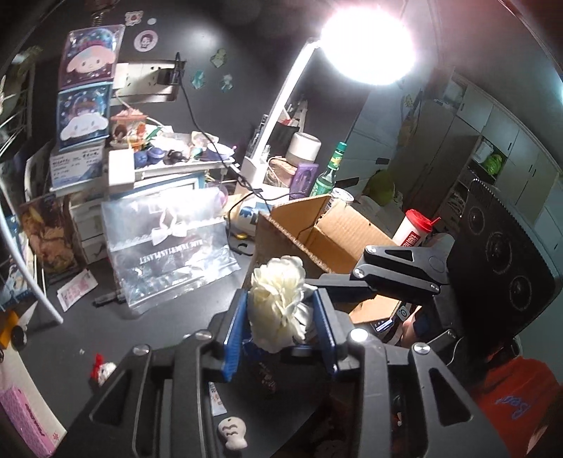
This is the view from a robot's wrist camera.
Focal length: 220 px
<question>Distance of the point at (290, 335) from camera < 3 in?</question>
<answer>no</answer>
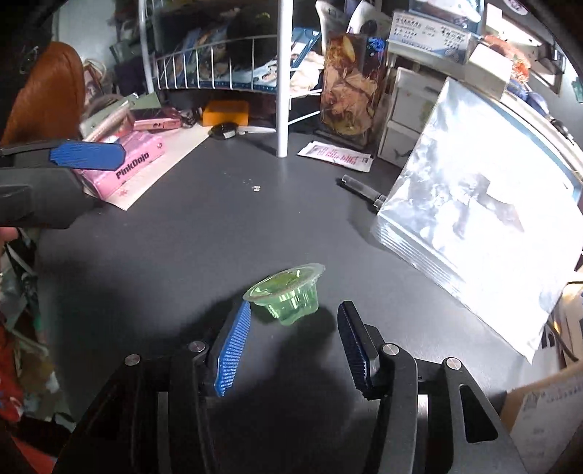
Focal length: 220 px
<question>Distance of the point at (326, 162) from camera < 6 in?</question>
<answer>no</answer>
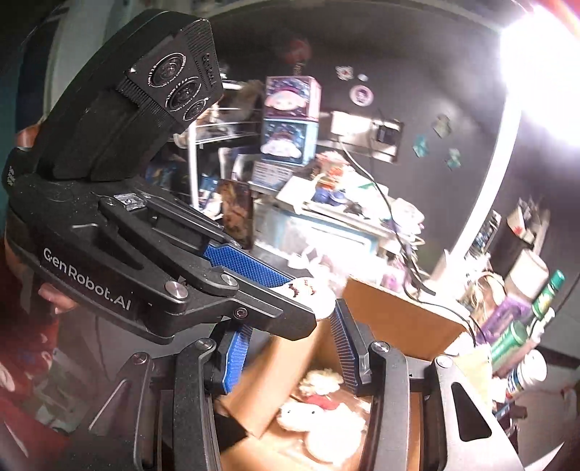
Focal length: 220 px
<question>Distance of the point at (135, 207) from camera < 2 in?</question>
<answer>no</answer>
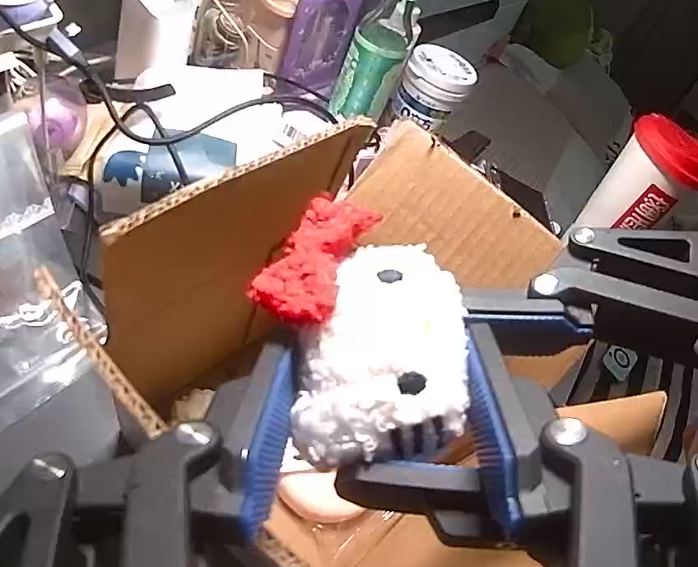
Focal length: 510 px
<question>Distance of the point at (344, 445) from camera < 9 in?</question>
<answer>yes</answer>
